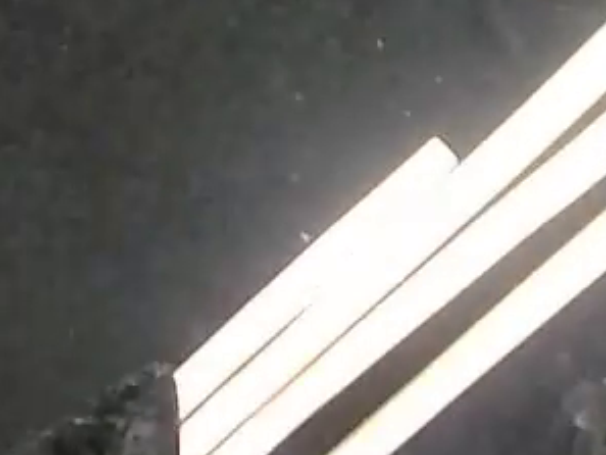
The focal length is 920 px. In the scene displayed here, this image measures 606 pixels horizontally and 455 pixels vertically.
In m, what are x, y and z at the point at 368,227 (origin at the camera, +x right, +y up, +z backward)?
(0.009, 0.000, -0.126)

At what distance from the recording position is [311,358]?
134mm

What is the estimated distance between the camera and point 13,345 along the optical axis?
0.132m

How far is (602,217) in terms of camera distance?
12.6 centimetres

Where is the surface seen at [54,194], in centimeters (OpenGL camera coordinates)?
(-3.3, 0.4, -12.3)

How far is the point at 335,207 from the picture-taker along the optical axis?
12.5cm

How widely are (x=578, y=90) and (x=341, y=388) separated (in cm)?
5.3

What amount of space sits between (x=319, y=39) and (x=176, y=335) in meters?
0.047

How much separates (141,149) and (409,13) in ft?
0.125

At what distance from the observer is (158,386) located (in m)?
0.121

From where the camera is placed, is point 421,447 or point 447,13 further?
point 421,447

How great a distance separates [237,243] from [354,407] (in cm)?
3.2

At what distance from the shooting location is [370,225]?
0.126 metres

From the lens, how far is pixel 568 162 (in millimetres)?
123

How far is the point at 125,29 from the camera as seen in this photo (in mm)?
114

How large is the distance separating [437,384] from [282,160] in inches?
1.65

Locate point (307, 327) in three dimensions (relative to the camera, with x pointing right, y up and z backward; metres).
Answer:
(0.001, -0.014, -0.132)

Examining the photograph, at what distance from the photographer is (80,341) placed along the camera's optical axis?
0.132 metres
